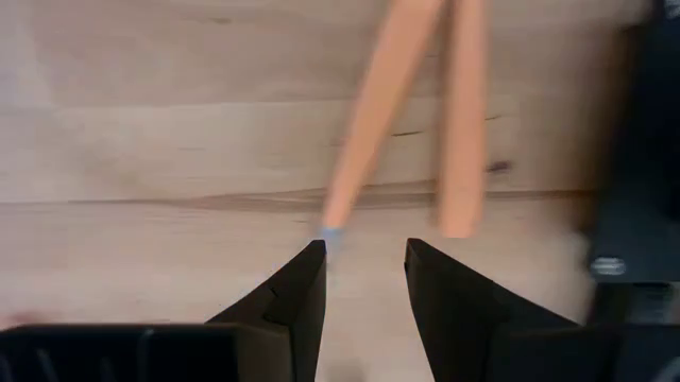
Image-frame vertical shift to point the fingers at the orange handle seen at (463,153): up
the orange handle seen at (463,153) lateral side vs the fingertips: right
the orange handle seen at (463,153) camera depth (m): 0.15
